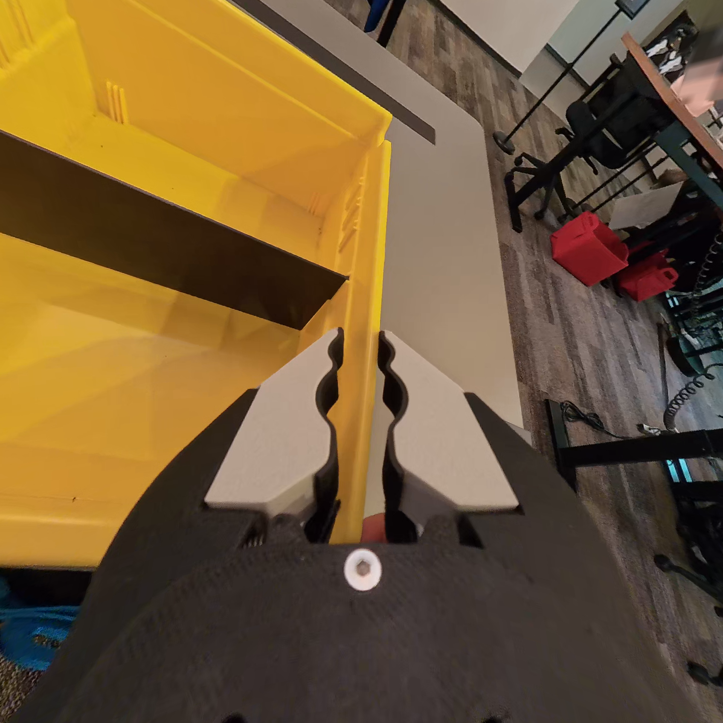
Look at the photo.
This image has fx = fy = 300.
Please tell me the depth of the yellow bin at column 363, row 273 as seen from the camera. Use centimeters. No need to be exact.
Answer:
17 centimeters
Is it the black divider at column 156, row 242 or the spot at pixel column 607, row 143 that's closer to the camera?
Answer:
the black divider at column 156, row 242
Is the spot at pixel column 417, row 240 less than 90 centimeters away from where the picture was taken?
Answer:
yes
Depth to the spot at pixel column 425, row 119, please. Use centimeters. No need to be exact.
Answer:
49 centimeters
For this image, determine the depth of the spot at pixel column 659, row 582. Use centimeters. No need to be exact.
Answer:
143 centimeters
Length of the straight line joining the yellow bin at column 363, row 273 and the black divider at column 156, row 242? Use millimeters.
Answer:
112 millimeters
